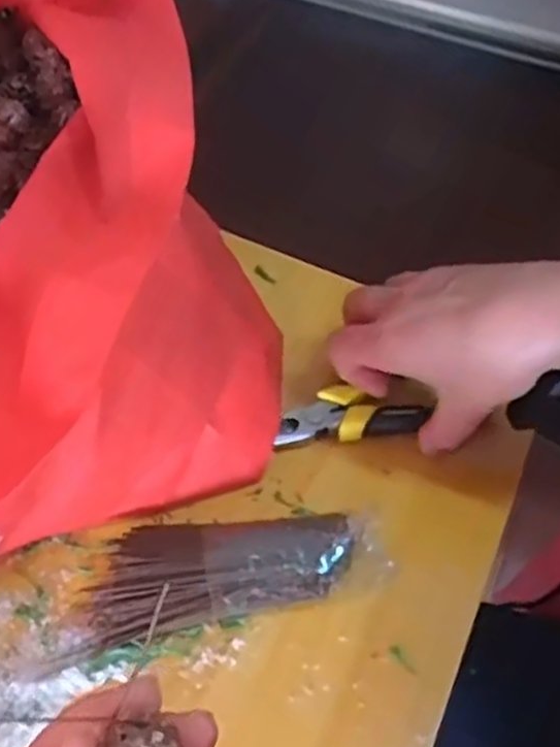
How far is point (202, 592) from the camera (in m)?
0.364
